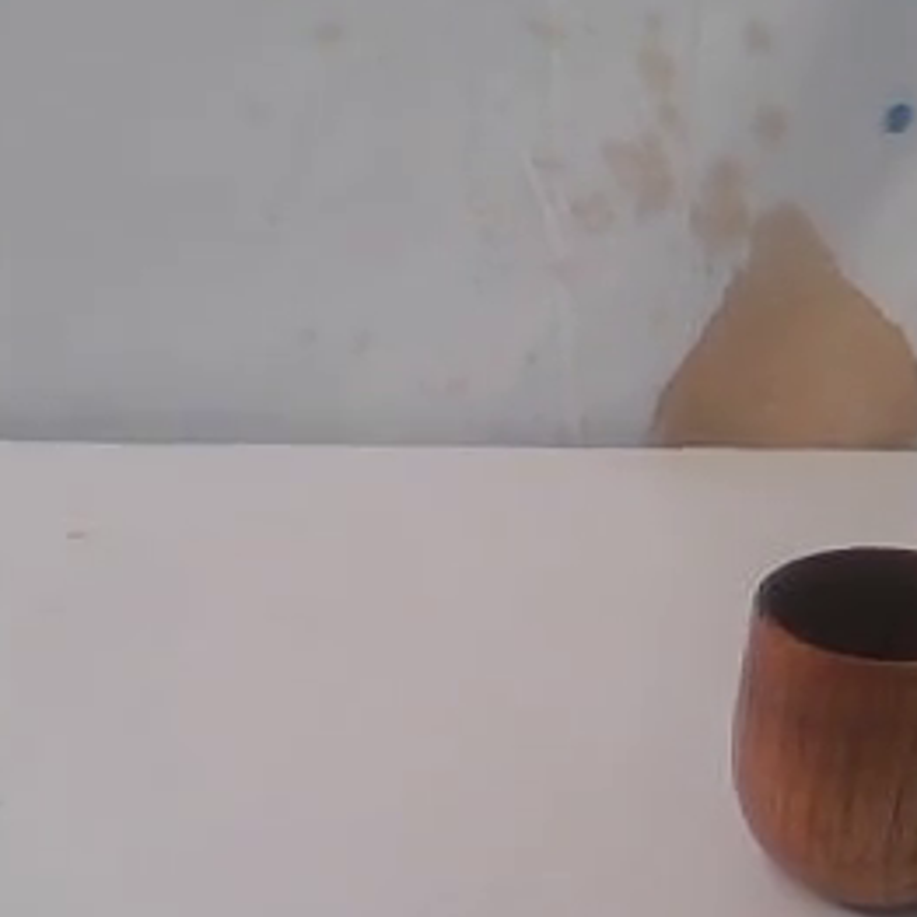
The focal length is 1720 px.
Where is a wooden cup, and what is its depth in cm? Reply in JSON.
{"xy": [883, 680], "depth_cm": 40.9}
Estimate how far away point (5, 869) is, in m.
0.478
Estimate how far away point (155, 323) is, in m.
0.736
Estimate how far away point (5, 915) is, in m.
0.461
